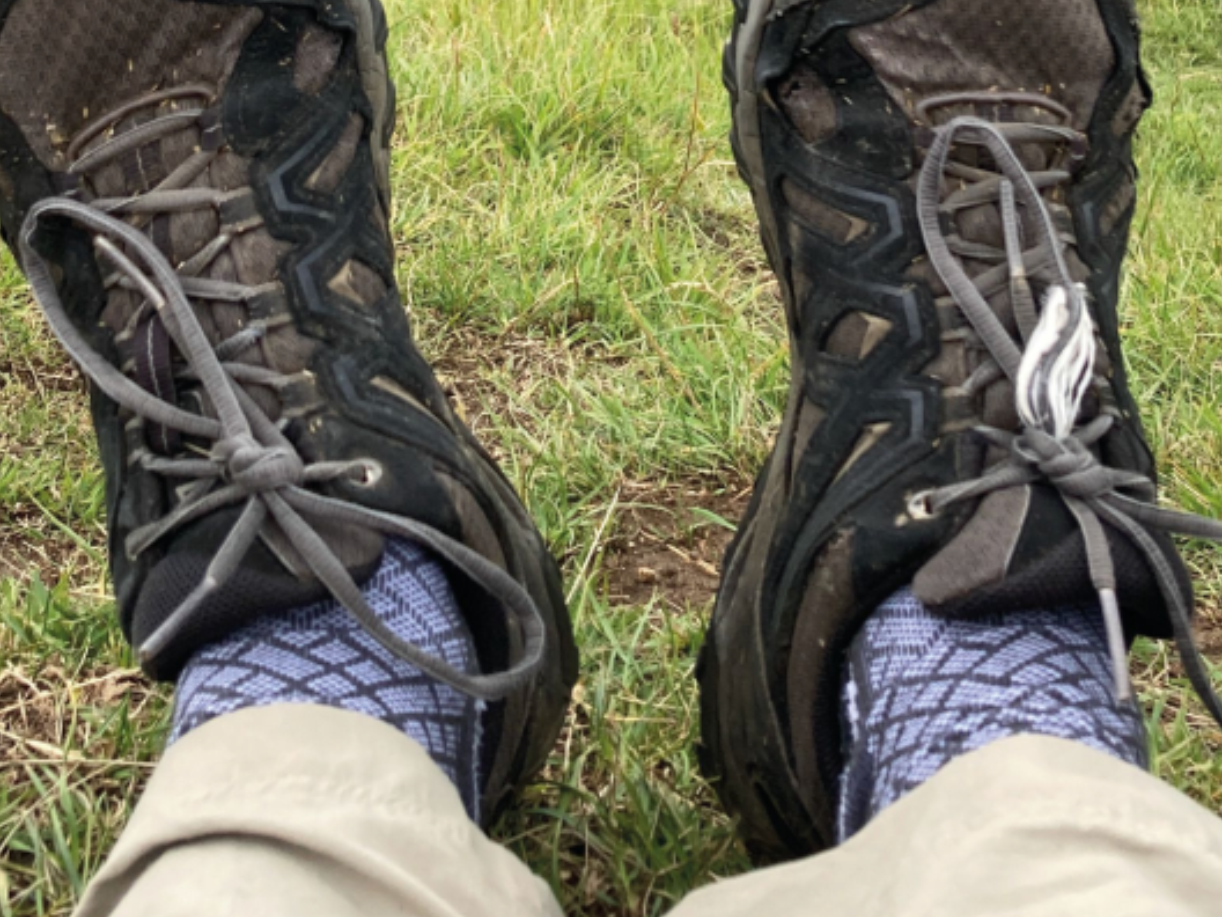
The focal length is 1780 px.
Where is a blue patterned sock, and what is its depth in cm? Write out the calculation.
Pixel: (968, 695)
Edges: (843, 721), (1109, 665)
Span in pixels = √((1109 − 843)² + (721 − 665)²) = 272 px
Actual span ≈ 5.3 cm
Depth = focal length × actual span ÷ span in pixels = 1780 × 5.3 ÷ 272 = 34.7 cm
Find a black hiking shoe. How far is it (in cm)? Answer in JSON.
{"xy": [945, 279], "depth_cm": 40.6}
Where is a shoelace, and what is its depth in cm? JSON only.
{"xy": [1061, 406], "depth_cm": 37.3}
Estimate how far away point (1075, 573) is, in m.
0.357
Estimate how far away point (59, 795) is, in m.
0.360
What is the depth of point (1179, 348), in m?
0.511
